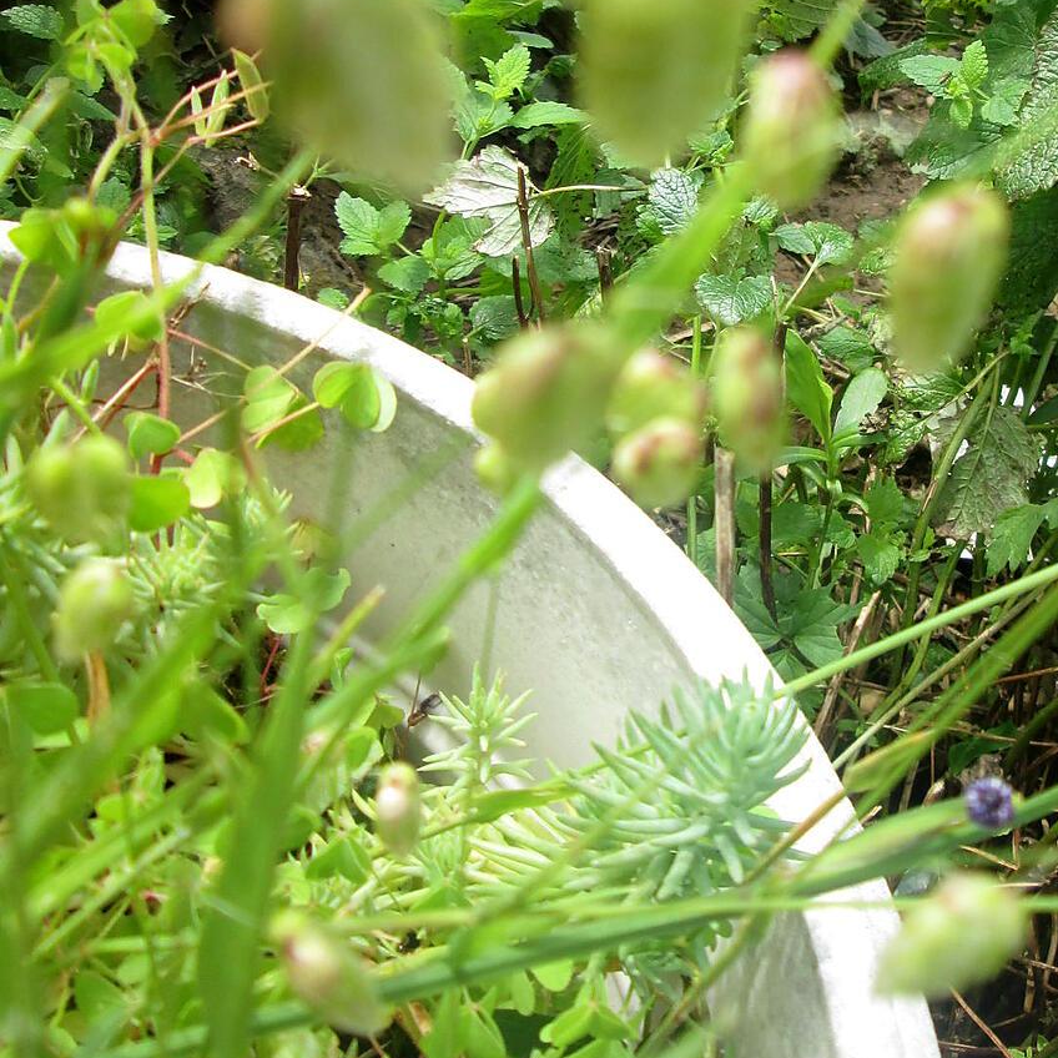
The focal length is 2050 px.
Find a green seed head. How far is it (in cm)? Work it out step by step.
Location: (945, 273)
Opposite edges: (915, 374), (975, 184)
Apparent span = √((975 - 915)² + (374 - 184)²) = 199 px
Real span ≈ 1.3 cm
Distance = focal length · real span / apparent span = 2050 · 1.3 / 199 = 13.4 cm
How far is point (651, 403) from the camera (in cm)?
14.0
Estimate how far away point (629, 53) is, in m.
0.11
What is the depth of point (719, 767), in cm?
19.4
